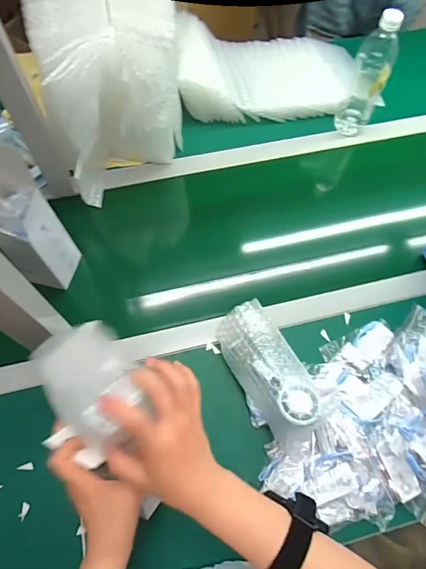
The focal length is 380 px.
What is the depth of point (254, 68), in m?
0.736
